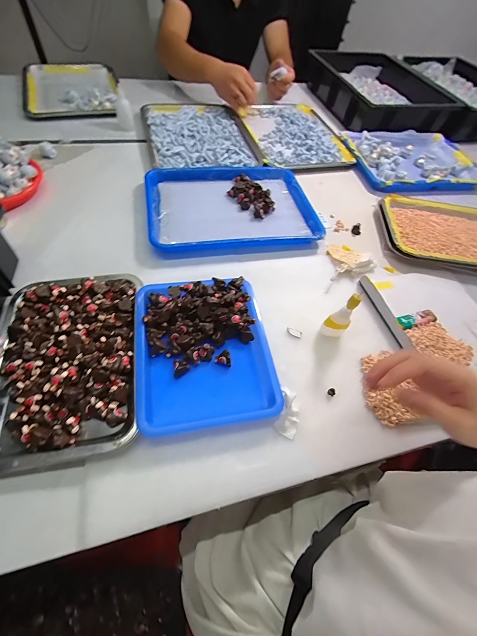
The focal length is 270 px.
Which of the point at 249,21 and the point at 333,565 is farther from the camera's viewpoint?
the point at 249,21

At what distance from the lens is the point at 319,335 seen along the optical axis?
419 millimetres

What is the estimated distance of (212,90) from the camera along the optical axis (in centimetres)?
79.2

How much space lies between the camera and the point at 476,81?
3.375ft

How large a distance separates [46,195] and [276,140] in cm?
58.1

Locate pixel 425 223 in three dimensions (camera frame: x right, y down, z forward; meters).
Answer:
(0.393, -0.198, 0.591)

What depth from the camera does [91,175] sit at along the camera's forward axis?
0.567 meters

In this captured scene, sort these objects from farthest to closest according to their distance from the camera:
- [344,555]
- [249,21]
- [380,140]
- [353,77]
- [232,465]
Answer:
[353,77] > [249,21] > [380,140] > [232,465] > [344,555]

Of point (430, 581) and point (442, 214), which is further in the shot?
point (442, 214)

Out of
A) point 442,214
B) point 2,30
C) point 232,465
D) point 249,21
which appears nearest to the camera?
point 232,465

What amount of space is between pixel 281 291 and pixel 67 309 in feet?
1.066

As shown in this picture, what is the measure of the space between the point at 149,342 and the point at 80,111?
2.401 feet

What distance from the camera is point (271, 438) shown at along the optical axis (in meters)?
0.330

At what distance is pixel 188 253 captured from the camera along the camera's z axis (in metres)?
0.476

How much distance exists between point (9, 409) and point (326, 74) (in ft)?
4.068

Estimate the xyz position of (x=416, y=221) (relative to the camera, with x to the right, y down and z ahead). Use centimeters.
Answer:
(37.6, -20.3, 59.4)

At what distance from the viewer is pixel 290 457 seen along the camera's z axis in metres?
0.323

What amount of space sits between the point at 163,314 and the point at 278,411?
0.195m

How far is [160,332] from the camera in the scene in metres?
0.370

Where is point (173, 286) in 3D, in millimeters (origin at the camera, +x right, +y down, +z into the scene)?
(-99, -48, 405)

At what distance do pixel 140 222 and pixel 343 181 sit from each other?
19.81 inches

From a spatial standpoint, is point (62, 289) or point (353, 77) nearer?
point (62, 289)

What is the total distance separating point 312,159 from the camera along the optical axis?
0.711 meters
